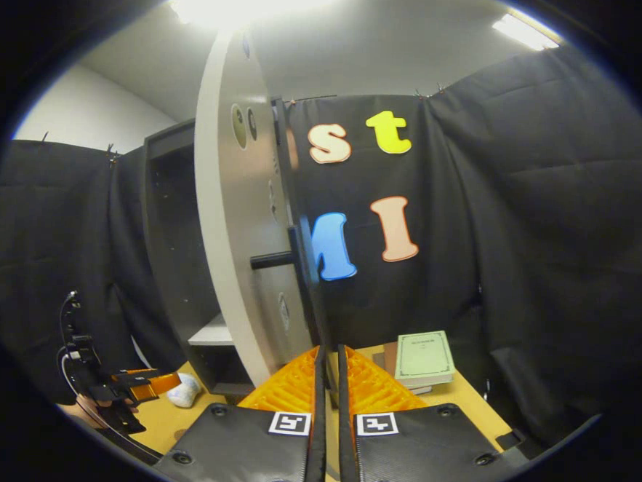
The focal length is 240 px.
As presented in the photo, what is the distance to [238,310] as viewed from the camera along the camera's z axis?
106 millimetres

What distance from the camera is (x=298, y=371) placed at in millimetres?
105

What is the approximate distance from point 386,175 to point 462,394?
1.012 metres

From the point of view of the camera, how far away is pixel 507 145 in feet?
1.988

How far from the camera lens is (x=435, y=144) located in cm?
93.6

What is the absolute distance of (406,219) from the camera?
37.82 inches

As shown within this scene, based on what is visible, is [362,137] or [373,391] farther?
[362,137]

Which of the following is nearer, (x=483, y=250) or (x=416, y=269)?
(x=483, y=250)

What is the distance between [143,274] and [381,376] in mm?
812

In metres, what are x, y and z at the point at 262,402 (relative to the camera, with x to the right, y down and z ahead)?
(-0.027, 0.079, 0.076)

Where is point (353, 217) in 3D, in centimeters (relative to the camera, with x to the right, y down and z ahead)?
(13.6, -11.2, 95.6)

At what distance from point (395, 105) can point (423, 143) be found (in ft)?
0.963

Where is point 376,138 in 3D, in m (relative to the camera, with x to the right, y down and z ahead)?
(0.256, -0.555, 0.985)

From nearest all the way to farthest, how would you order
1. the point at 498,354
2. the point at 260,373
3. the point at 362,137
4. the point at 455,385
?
the point at 260,373 → the point at 455,385 → the point at 498,354 → the point at 362,137

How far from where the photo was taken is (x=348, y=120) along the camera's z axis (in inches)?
38.92

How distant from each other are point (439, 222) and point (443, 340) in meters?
0.575

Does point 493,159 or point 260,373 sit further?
point 493,159

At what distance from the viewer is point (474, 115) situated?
717mm

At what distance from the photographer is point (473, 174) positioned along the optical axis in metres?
0.799

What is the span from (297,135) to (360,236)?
0.594 m

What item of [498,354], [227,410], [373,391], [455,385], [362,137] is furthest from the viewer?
[362,137]

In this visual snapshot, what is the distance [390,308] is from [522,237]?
0.645 metres

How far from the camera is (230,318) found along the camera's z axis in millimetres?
106
